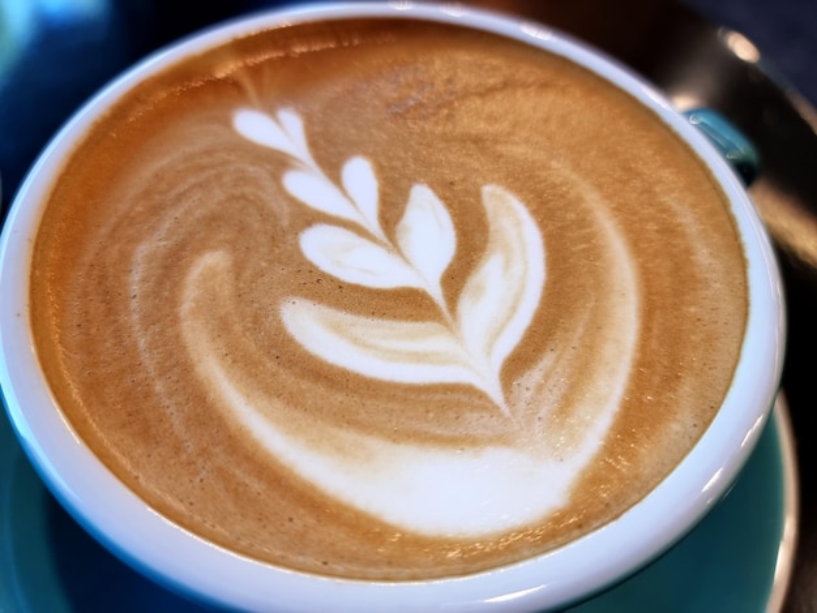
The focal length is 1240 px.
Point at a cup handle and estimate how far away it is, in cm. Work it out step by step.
Position in the image: (727, 141)
Opposite edges: (694, 108), (757, 172)
Size in pixels = √((757 − 694)² + (172 − 108)²) = 90 px
True size ≈ 1.2 cm
Depth = focal length × true size ÷ size in pixels = 1240 × 1.2 ÷ 90 = 16.5 cm
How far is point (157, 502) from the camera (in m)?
0.120
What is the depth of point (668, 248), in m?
0.146
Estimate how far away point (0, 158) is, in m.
0.179
